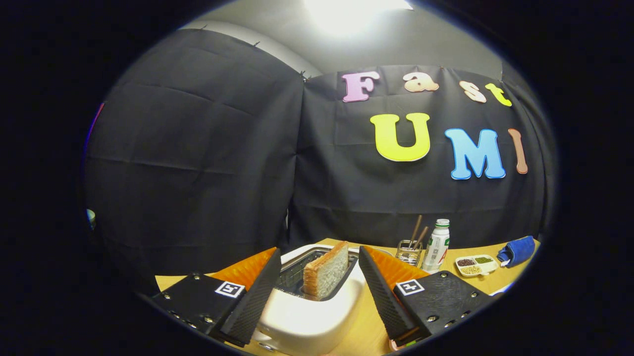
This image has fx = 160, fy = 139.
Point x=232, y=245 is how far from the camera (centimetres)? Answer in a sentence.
Point x=232, y=245 has a depth from the camera of 54.6 centimetres.
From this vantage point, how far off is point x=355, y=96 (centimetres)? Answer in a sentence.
From the viewpoint of this photo, point x=355, y=96 is 85.1 centimetres away.
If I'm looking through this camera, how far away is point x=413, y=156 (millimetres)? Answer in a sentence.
The camera sees point x=413, y=156 at a depth of 669 millimetres.
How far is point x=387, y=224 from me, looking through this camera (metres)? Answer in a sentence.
Relative to the camera, point x=387, y=224 sits at a depth of 0.673 metres.
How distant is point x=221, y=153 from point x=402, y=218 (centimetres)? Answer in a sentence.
As the crow flies, point x=402, y=218 to point x=221, y=153 is 84.4 centimetres.
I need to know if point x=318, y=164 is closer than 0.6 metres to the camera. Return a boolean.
false
